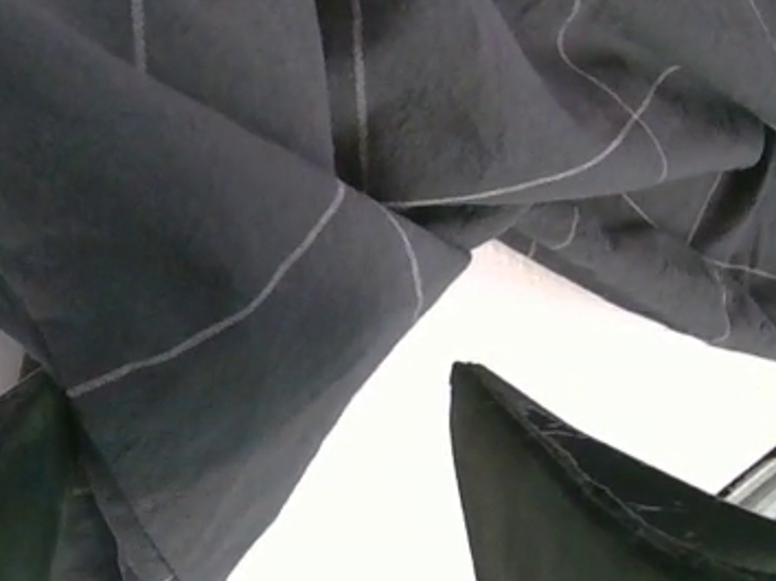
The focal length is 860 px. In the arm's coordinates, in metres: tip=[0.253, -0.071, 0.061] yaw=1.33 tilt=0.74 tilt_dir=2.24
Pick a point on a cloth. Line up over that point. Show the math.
Cloth: at (196, 44)
Where the gripper would land: (150, 298)
Offset right in the image: about -0.009 m, ignoring height (the point only appears right of the landing spot because of the viewpoint)
Offset up in the image: about 0.058 m
Image right, in the arm's axes = (cos(yaw), sin(yaw)) = (cos(1.33), sin(1.33)) = (0.238, 0.971)
Image up, in the arm's axes = (-sin(yaw), cos(yaw)) = (-0.971, 0.238)
Move = offset right * image right + offset up * image up = -0.009 * (0.238, 0.971) + 0.058 * (-0.971, 0.238) = (-0.058, 0.005) m
Target = tip + move = (0.253, -0.071) + (-0.058, 0.005) = (0.195, -0.066) m
Length of the move = sqrt((-0.058)^2 + 0.005^2) = 0.058 m
Lined up already (within 0.02 m)? 0.058 >= 0.02, so no
